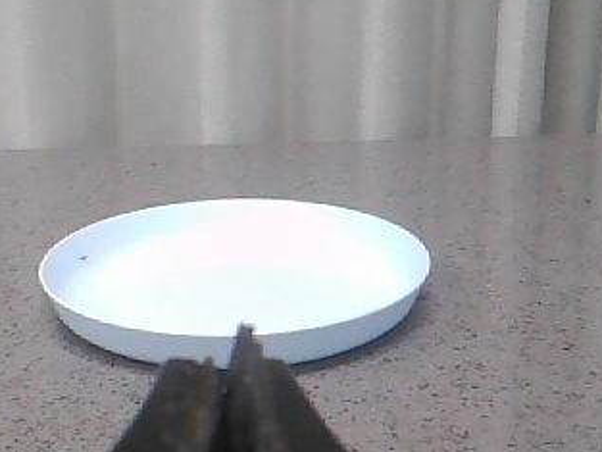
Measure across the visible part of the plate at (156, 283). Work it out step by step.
True span ≈ 17.6 cm
Edge pixels: (43, 286), (428, 276)
Span in pixels = √((428 − 43)² + (286 − 276)²) = 385 px
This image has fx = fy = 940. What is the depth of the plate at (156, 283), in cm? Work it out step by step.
Distance = focal length × true span ÷ span in pixels = 940 × 17.6 ÷ 385 = 43.0 cm
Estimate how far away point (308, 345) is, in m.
0.376
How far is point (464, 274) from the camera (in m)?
0.480
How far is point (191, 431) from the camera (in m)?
0.098
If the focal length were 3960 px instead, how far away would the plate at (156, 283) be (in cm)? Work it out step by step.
Distance = focal length × true span ÷ span in pixels = 3960 × 17.6 ÷ 385 = 181.0 cm
